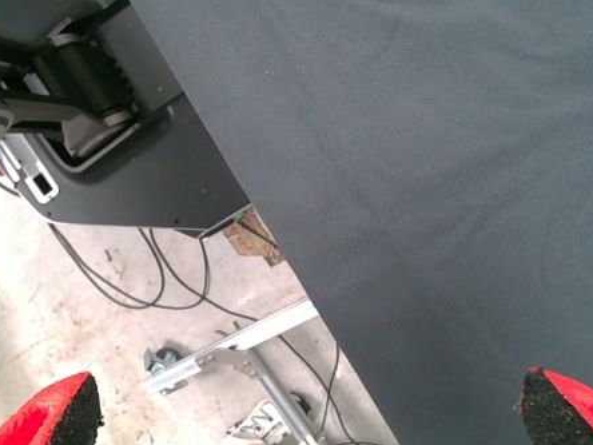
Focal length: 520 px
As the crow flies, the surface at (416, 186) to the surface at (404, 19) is 68 millimeters.
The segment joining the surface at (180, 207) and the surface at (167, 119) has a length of 158 millimeters.
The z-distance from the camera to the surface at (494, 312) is 239 millimeters.
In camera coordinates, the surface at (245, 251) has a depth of 1312 millimeters.
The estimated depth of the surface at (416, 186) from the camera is 231 millimeters.
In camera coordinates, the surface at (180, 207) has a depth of 946 millimeters.
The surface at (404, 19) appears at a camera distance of 214 millimeters.
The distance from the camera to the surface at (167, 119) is 907 millimeters.
